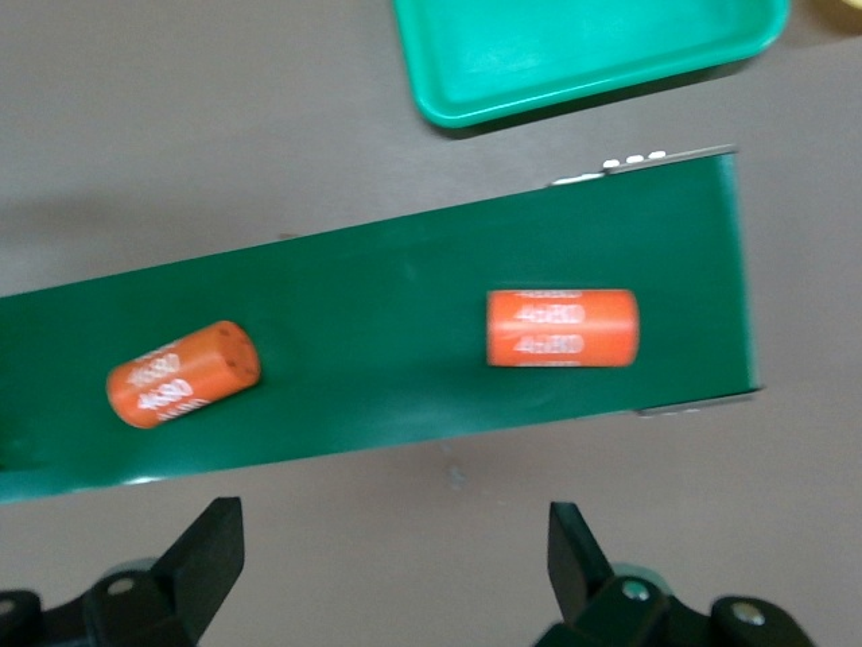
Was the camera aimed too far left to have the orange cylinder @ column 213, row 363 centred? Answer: no
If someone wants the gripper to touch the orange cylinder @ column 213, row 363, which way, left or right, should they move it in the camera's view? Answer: left
